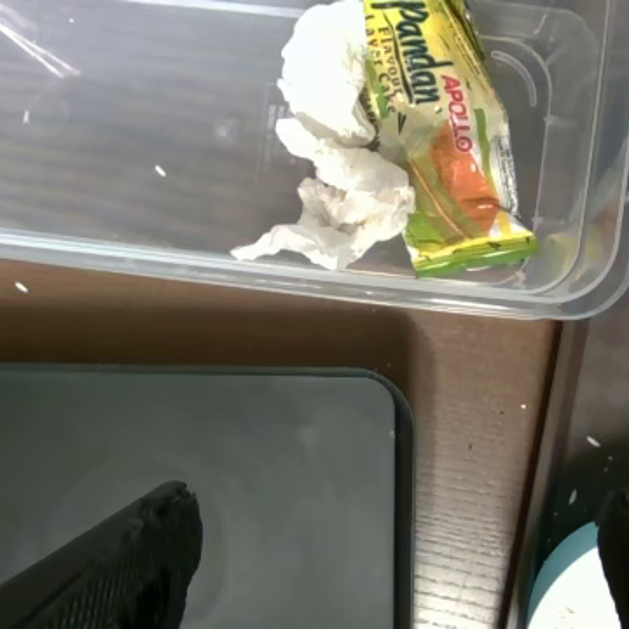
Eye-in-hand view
Relative to my gripper, is the white tissue at [360, 200] on the left or the right? Return JSON.
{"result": "left"}
Relative to my gripper, is the snack wrapper on the left or the right? Return JSON.
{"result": "right"}
I'd like to know the vertical offset, gripper frame, from my fingers' line to the white tissue at [360, 200]. Give it in cm. Return JSON. Count down as positive.
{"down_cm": -1.4}
What is the up/down distance the TCP must travel in the tool frame to align with the snack wrapper, in cm? Return JSON. Count down as positive.
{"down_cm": -5.0}
